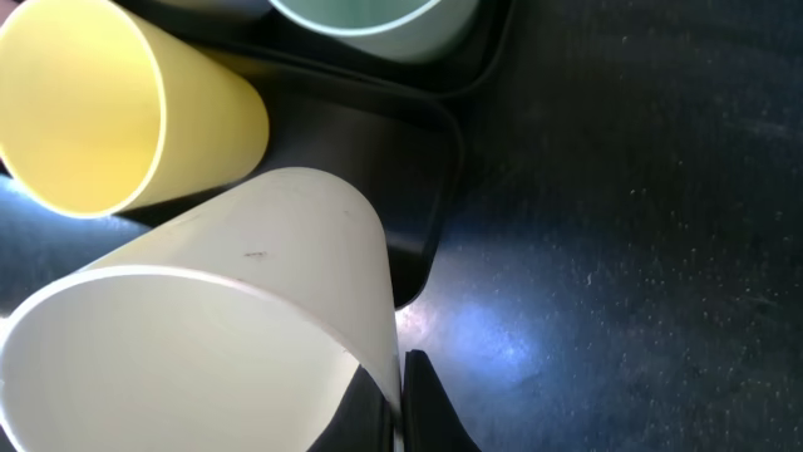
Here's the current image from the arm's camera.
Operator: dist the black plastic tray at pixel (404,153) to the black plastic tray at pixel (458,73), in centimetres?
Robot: 4.2 cm.
